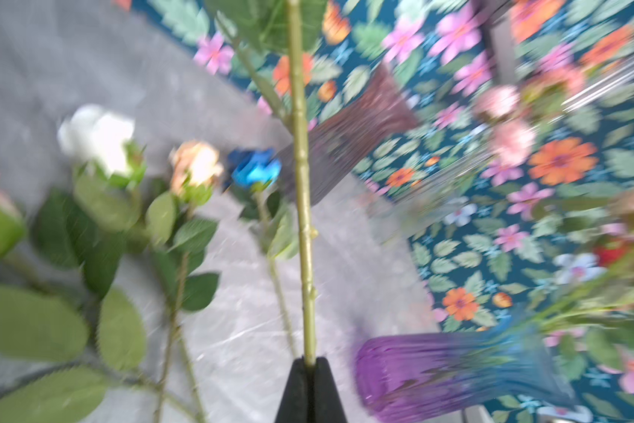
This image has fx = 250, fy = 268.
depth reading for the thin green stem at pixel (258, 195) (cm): 32.3
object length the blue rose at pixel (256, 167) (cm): 6.2
